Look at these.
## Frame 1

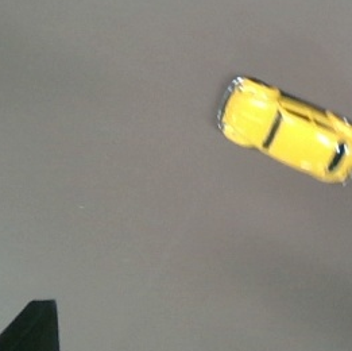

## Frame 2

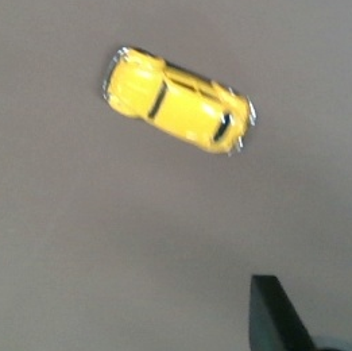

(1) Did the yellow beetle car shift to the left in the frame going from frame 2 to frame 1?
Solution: No
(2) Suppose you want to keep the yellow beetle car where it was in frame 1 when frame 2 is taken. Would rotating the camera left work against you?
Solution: No
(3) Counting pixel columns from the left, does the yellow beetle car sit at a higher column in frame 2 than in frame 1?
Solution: No
